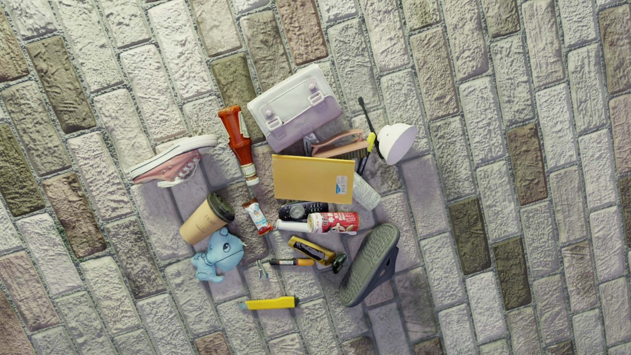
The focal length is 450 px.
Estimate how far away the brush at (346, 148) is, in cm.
115.7
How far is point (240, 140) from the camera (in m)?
1.112
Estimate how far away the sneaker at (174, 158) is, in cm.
111.4
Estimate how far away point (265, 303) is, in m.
1.263
